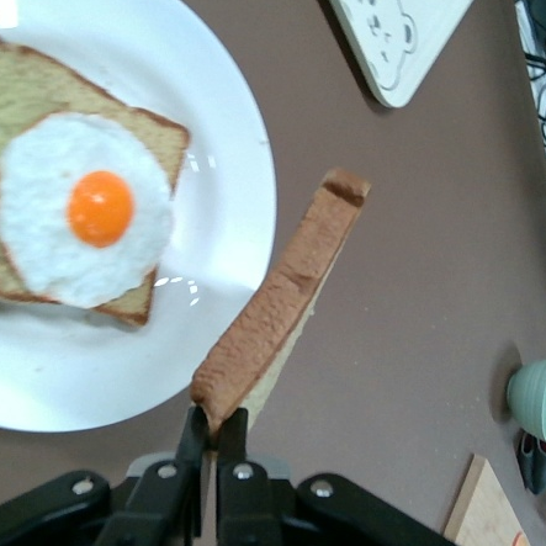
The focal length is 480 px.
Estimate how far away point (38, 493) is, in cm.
10.8
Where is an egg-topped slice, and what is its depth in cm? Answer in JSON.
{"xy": [84, 218], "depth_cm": 21.7}
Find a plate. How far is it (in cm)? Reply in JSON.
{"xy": [38, 366], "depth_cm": 22.5}
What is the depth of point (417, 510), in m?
0.533
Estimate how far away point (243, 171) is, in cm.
29.8
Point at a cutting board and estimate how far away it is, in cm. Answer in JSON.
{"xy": [484, 526], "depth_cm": 63.0}
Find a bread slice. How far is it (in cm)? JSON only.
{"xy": [238, 372], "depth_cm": 15.1}
